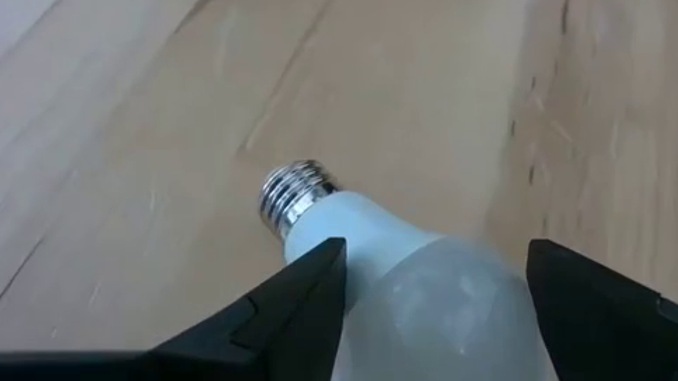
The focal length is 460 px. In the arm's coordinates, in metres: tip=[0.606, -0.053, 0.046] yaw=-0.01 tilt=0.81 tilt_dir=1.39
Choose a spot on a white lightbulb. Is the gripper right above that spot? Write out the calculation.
White lightbulb: pixel (422, 308)
Spot straight below the gripper: (439, 257)
Error right in the picture: about -0.005 m
Error up in the picture: about -0.012 m
Picture right, in the arm's axes = (cos(yaw), sin(yaw)) = (cos(-0.01), sin(-0.01)) = (1.000, -0.010)
Picture up, in the arm's axes = (-sin(yaw), cos(yaw)) = (0.010, 1.000)
Move = error right * picture right + error up * picture up = -0.005 * (1.000, -0.010) + (-0.012) * (0.010, 1.000) = (-0.005, -0.012) m
Target = tip + move = (0.606, -0.053) + (-0.005, -0.012) = (0.601, -0.065) m
Length of the move = sqrt((-0.005)^2 + (-0.012)^2) = 0.013 m
Lined up (within 0.02 m)? 0.013 < 0.02, so yes
